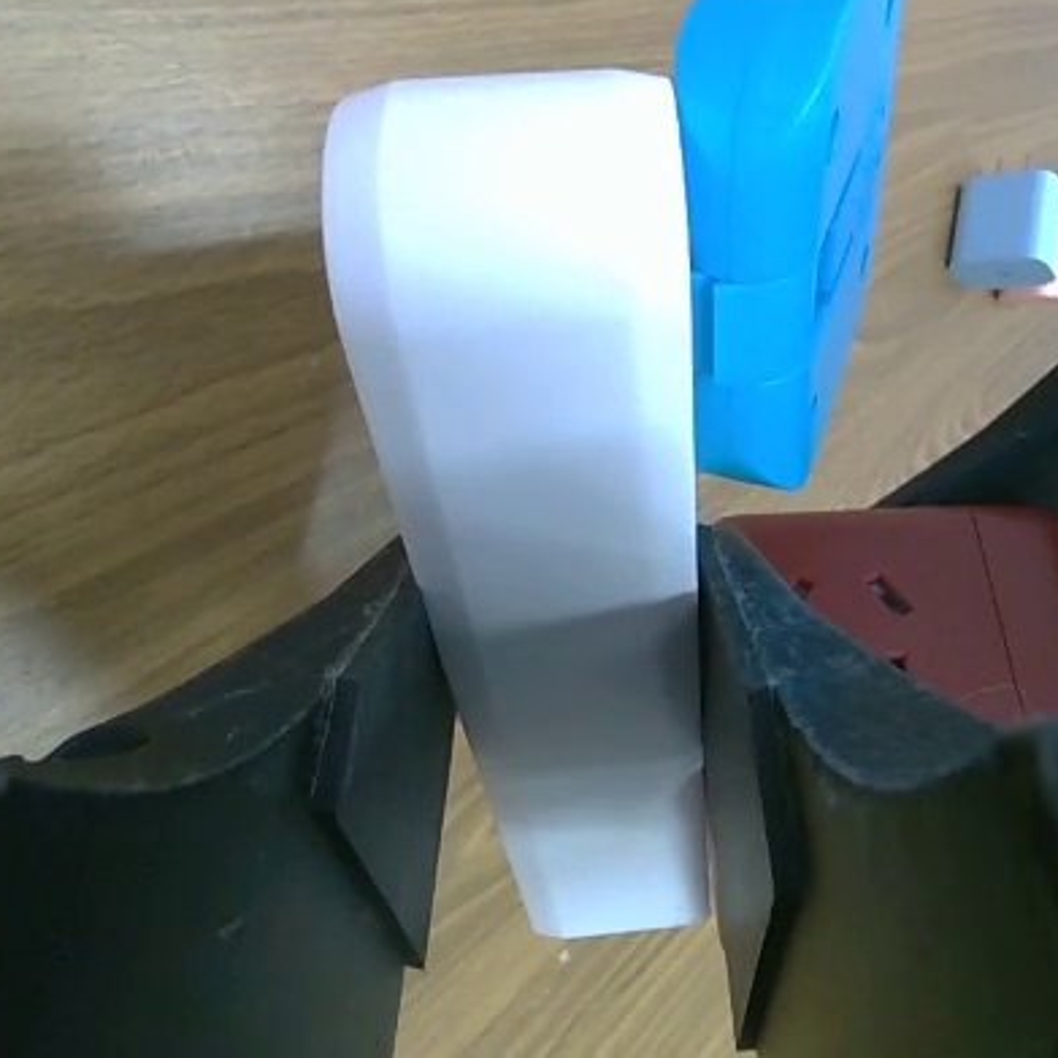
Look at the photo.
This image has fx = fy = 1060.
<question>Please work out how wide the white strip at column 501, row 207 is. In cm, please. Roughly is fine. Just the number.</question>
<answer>3</answer>
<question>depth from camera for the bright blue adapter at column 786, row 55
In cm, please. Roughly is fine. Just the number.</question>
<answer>10</answer>
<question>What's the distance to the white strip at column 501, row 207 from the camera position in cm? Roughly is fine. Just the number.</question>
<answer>9</answer>
